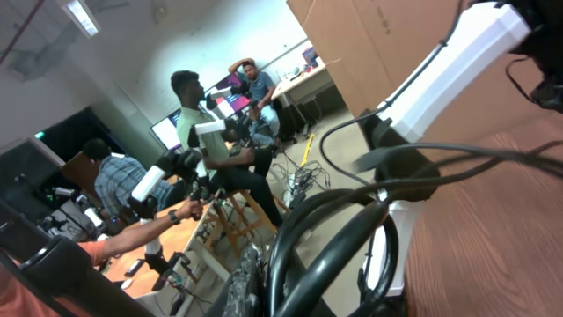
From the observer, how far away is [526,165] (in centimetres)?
73.4

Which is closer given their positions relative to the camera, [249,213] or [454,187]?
[454,187]

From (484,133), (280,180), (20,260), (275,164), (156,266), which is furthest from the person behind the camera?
(275,164)

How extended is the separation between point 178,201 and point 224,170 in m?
0.878

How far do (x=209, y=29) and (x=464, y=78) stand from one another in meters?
4.576

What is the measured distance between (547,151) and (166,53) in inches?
186.62

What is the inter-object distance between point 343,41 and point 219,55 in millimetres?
4021

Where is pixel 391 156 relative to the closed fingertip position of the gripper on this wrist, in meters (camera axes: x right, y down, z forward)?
(0.148, -0.036, 0.279)

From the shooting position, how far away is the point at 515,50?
0.352 meters

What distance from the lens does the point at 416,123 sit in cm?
37.8

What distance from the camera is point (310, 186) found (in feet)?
10.058

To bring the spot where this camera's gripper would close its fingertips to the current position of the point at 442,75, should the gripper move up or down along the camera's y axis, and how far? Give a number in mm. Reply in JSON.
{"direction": "up", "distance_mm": 138}

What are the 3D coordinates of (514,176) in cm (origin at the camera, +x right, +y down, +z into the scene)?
(61.5, 5.0, 73.8)

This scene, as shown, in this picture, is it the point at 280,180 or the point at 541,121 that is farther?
the point at 280,180

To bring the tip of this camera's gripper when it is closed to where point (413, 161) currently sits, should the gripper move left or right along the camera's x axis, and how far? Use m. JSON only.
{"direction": "right", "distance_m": 0.183}

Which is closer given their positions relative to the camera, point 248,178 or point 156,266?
point 156,266

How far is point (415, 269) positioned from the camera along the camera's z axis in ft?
2.242

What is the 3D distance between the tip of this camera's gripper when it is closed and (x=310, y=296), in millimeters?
34

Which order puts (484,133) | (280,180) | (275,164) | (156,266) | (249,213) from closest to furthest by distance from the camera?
1. (484,133)
2. (156,266)
3. (249,213)
4. (280,180)
5. (275,164)

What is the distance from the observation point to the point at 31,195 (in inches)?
152.90

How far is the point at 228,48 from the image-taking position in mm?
4455

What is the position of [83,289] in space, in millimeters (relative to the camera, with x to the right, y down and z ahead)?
(-132, 89, 190)

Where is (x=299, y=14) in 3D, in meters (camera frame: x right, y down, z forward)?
(0.061, -0.423, 0.843)

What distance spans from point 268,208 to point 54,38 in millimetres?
4208

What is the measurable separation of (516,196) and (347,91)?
1.719 ft

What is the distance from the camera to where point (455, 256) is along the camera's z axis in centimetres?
65.3

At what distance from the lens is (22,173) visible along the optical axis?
12.809 ft
